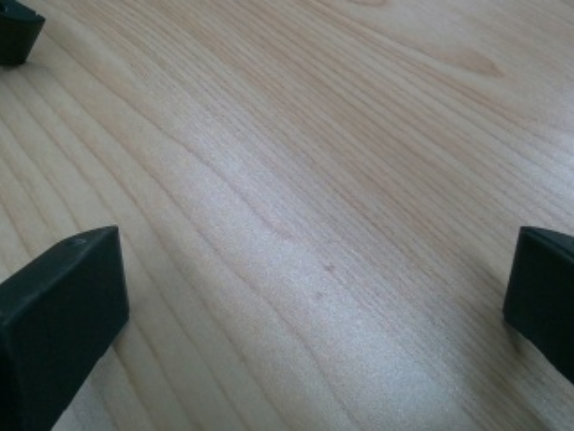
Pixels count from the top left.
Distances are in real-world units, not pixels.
Prompt: Distance from the spot at pixel column 399, row 67 to the spot at pixel column 539, row 58? Roughly is fine.
Response: 5 cm

Prompt: dist the spot at pixel column 243, row 106 to the spot at pixel column 126, row 225? Roughly is fine.
Response: 5 cm

Prompt: is the spot at pixel column 291, row 259 further away than 20 cm from cam
(Y/N)
Response: N

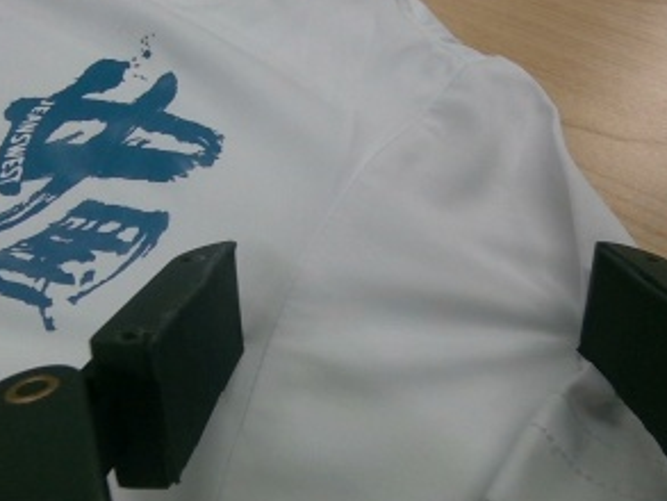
Prompt: Distance from the spot at pixel column 563, row 415 to the spot at pixel column 233, row 408? Roughly is fine.
Response: 6 cm

Prompt: dist the spot at pixel column 353, row 85 to the spot at pixel column 408, row 479? Roughly is fine.
Response: 10 cm

Prompt: is the spot at pixel column 408, row 479 further away than 4.1 cm from cam
(Y/N)
Response: Y

